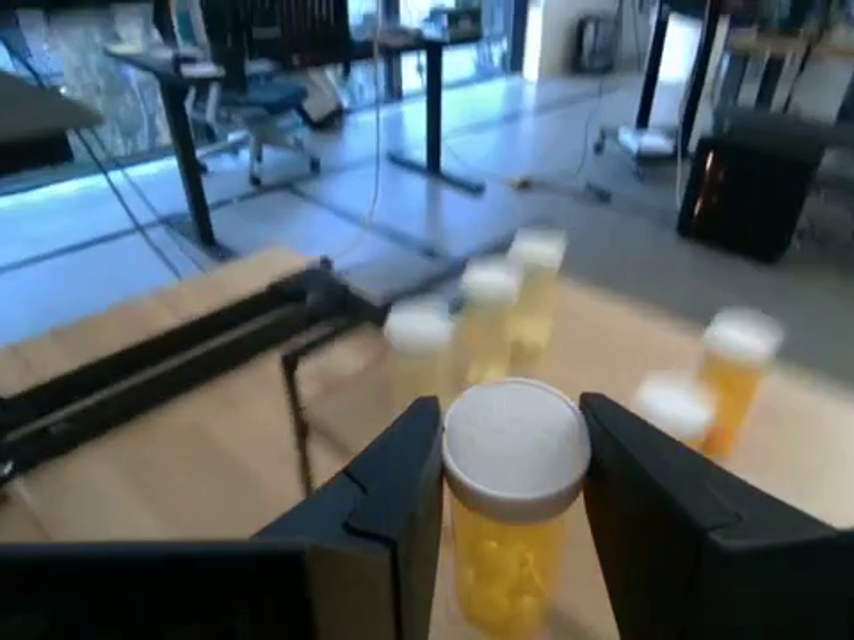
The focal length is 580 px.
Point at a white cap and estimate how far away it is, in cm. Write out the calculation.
Pixel: (516, 443)
Edge pixels: (516, 379), (516, 523)
Apparent size = 523 - 379 = 144 px
Actual size ≈ 2.5 cm
Distance from the camera = focal length · actual size / apparent size = 580 · 2.5 / 144 = 10.1 cm
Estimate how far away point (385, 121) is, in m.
4.02
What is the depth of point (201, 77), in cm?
191.4
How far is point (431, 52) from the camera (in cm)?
260.2
